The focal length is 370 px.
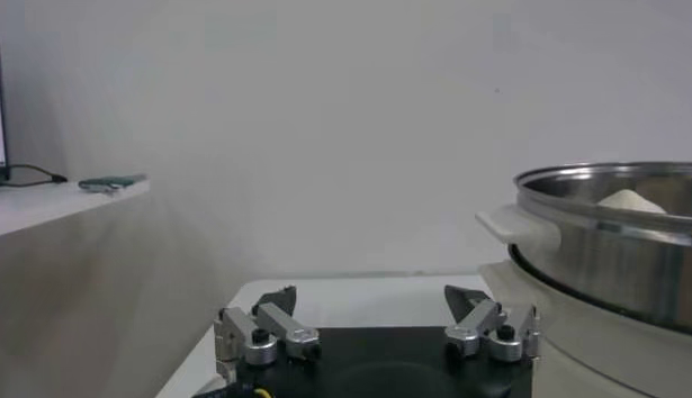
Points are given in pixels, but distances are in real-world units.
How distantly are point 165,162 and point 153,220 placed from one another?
11.8 cm

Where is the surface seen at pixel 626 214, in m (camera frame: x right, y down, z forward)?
(0.180, 0.010, 0.232)

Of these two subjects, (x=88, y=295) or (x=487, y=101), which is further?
(x=88, y=295)

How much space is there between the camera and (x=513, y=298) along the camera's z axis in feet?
0.983

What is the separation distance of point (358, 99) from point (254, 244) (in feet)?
1.081

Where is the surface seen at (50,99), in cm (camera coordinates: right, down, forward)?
(-53.9, -18.1, 67.9)

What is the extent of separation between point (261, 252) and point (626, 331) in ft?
1.917

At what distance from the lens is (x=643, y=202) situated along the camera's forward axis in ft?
1.226

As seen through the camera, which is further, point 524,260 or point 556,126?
point 556,126

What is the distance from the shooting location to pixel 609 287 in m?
0.242

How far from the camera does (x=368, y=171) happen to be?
2.165ft

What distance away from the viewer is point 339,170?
2.177 ft

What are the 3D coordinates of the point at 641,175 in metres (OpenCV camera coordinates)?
(0.346, -0.027, 0.422)

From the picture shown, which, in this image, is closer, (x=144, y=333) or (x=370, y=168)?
(x=370, y=168)

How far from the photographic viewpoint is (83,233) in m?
0.728

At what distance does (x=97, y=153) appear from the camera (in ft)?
2.273

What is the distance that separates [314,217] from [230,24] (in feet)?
1.185

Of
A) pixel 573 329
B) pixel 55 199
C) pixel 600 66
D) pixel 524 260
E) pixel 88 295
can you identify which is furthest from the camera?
pixel 88 295

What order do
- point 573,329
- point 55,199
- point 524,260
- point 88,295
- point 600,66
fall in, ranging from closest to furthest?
1. point 573,329
2. point 524,260
3. point 55,199
4. point 600,66
5. point 88,295

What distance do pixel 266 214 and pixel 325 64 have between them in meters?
0.287

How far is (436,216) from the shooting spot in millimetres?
667

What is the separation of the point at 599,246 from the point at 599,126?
0.476 m

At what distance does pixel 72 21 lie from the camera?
64.9 centimetres
